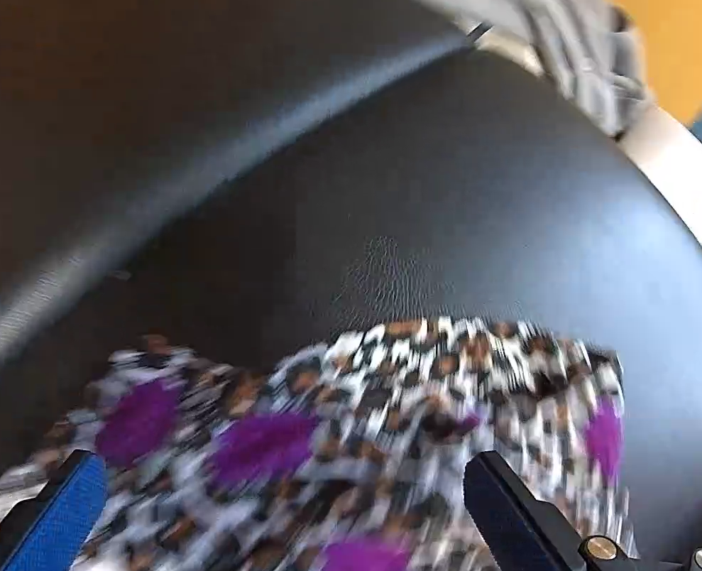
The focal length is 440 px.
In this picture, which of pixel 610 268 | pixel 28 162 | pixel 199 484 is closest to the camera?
pixel 199 484

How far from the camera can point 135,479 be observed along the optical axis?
10.7 cm

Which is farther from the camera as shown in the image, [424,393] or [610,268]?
[610,268]

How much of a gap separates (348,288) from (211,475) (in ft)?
0.240

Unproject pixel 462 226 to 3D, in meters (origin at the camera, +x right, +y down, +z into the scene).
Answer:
(0.043, -0.023, 0.164)

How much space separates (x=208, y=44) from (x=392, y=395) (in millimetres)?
183

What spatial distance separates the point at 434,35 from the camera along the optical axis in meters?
0.220

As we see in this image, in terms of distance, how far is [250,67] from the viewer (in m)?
0.182

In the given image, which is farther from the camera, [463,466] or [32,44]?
[32,44]

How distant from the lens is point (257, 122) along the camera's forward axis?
166 mm

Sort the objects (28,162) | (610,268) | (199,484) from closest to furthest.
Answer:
(199,484) < (28,162) < (610,268)

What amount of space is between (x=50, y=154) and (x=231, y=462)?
0.143m

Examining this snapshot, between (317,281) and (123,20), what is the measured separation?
193 millimetres

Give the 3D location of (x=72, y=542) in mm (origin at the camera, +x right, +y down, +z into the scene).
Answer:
(-64, 60, 74)

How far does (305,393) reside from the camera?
0.128 meters

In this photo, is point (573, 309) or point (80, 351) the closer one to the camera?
point (80, 351)

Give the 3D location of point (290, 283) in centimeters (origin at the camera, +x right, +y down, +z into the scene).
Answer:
(-2.0, -0.1, 14.1)

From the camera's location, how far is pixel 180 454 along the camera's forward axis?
11.3cm

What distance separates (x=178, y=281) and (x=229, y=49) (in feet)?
0.414

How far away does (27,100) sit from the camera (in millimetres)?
155

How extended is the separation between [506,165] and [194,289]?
0.466ft

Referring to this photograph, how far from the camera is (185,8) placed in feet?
0.655

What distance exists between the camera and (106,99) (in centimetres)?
16.1
